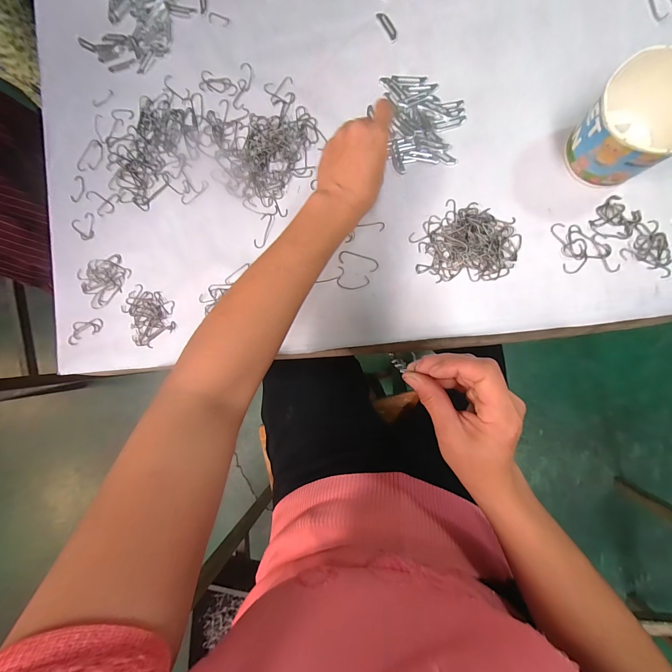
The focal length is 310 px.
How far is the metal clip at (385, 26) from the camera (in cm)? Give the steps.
Edges: (379, 12), (396, 39)
Actual span ~ 3.9 cm
Apparent span = sqrt((396 - 379)**2 + (39 - 12)**2) = 32 px
Depth = focal length * actual span / apparent span = 310 * 3.9 / 32 = 37.8 cm
